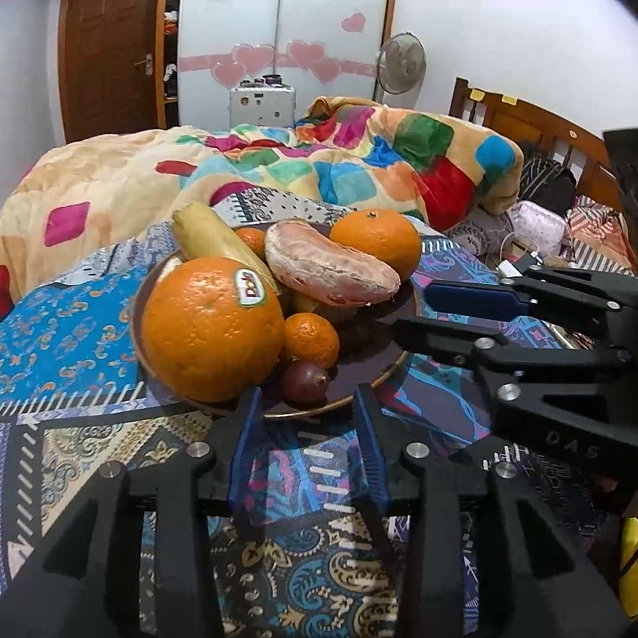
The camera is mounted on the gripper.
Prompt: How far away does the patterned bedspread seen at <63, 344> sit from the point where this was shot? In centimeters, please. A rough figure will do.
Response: The patterned bedspread seen at <63, 344> sits about 17 centimeters away.

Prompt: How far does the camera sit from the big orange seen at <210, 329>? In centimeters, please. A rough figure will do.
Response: Approximately 11 centimeters.

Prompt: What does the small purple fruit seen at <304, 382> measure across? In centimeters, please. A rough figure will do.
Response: roughly 2 centimeters

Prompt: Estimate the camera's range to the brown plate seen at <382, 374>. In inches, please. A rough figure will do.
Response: Roughly 6 inches.

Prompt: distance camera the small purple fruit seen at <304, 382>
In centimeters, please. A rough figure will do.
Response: I'd say 13 centimeters.

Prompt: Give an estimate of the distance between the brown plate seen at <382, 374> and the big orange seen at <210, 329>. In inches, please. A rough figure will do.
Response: That's roughly 3 inches.

